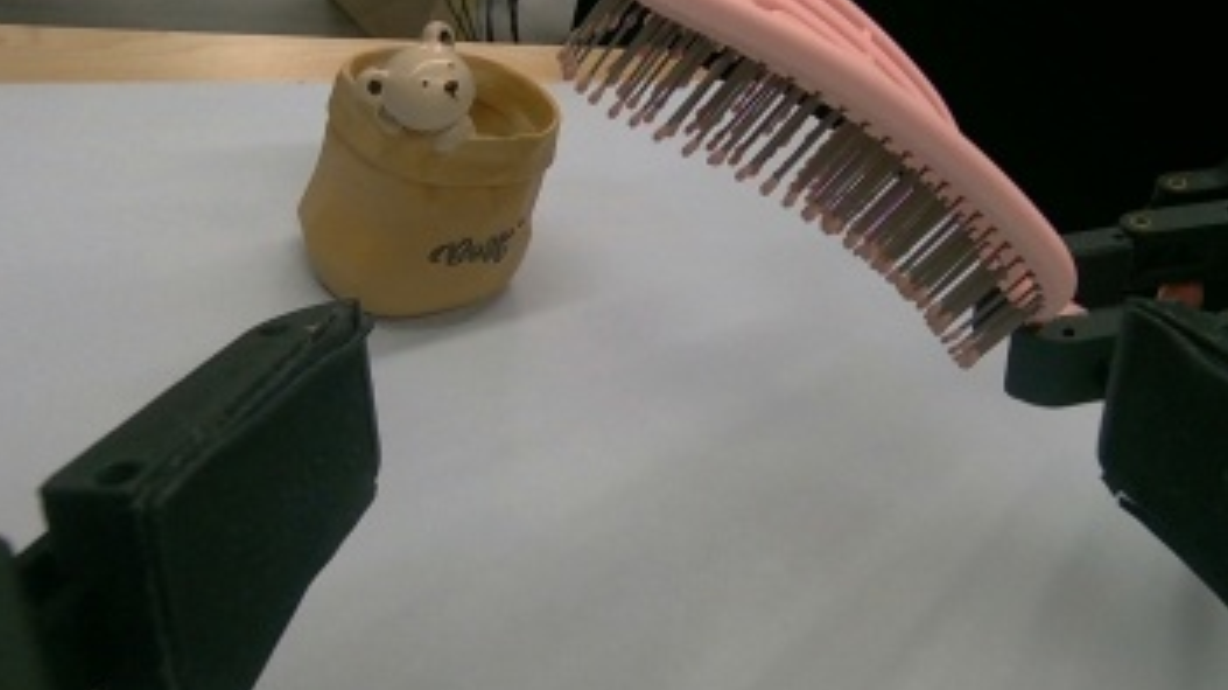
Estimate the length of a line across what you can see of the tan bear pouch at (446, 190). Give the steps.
True size ≈ 7.4 cm
Endpoints: (320, 155), (529, 214)
Size in the image = √((529 - 320)² + (214 - 155)²) = 217 px
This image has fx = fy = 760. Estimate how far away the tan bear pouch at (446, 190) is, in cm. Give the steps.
Depth = focal length · true size / size in the image = 760 · 7.4 / 217 = 25.9 cm
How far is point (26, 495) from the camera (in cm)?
18.6
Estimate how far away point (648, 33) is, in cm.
13.3
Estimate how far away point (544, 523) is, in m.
0.232
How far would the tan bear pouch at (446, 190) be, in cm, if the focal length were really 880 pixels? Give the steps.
Depth = focal length · true size / size in the image = 880 · 7.4 / 217 = 30.0 cm
